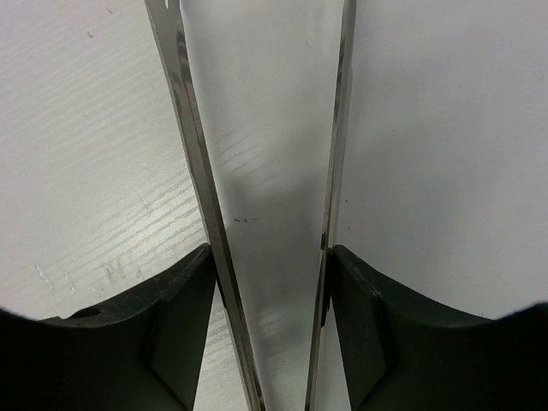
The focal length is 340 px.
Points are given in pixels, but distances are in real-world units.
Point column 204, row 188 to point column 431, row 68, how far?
10.8 cm
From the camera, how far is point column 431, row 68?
13.8 cm
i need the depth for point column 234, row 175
14.7 cm
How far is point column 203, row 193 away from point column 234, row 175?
1.6 cm
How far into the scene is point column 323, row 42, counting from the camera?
13.8 cm
